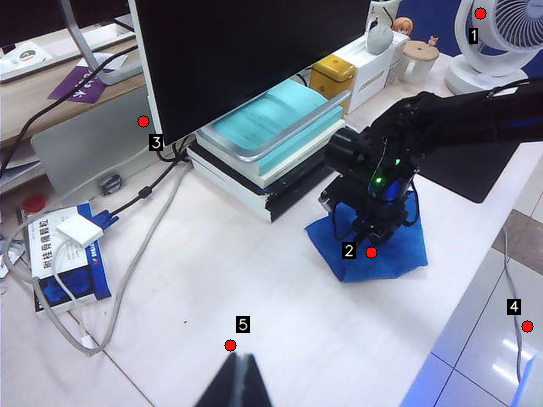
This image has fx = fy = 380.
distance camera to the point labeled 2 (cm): 64.4
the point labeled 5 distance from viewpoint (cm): 53.7
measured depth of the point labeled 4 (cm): 152.2
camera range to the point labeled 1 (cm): 81.1
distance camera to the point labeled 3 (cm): 70.5
